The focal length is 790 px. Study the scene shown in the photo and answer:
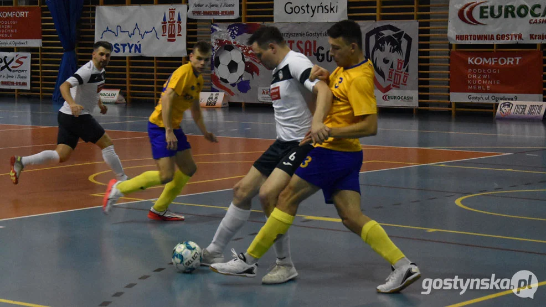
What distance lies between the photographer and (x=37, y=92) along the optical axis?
2514 centimetres

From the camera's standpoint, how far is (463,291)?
4.67 m

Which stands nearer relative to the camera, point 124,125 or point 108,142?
point 108,142

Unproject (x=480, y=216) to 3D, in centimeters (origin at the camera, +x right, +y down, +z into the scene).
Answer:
(187, 57, 706)

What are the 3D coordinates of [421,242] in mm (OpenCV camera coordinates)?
(1143, 681, 6035)

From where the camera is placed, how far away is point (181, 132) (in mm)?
7039

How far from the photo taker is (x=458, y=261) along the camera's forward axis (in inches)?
212

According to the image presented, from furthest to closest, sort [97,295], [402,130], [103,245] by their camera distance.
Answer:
[402,130] > [103,245] > [97,295]

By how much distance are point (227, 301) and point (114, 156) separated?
14.5 feet

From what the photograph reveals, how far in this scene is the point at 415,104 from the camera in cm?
1877

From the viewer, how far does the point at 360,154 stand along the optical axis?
4.80 meters

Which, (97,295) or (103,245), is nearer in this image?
(97,295)

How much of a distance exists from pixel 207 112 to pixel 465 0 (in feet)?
22.1

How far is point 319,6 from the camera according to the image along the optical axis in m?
19.5

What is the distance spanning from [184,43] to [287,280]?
17190mm

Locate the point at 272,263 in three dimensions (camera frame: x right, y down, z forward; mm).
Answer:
(-6, 759, 5438)

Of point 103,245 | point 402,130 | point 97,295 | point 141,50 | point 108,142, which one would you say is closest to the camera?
point 97,295

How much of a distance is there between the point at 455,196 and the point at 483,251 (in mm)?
2499

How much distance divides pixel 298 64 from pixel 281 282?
1.38m

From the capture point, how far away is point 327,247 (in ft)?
19.3

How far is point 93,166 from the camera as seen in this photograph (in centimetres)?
1044

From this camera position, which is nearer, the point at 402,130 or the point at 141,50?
the point at 402,130

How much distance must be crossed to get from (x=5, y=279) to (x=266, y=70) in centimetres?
1589
